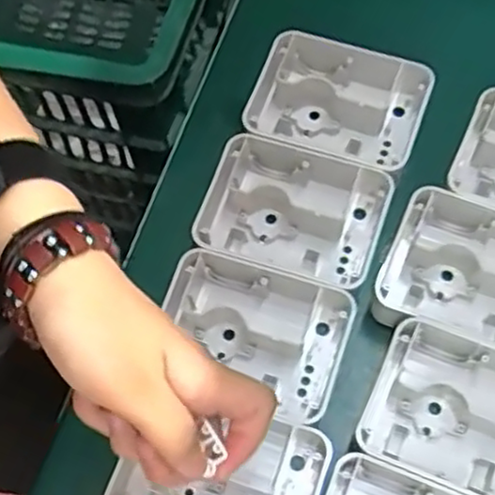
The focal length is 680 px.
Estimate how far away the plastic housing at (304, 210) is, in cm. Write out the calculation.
Edges: (209, 186), (379, 236)
Physical span ≈ 13.1 cm
Span in the image = √((379 - 209)² + (236 - 186)²) = 177 px
Depth = focal length · physical span / span in the image = 680 · 13.1 / 177 = 50.3 cm
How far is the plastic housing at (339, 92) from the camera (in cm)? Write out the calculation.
Edges: (259, 75), (420, 122)
Physical span ≈ 13.1 cm
Span in the image = √((420 - 259)² + (122 - 75)²) = 168 px
Depth = focal length · physical span / span in the image = 680 · 13.1 / 168 = 53.0 cm
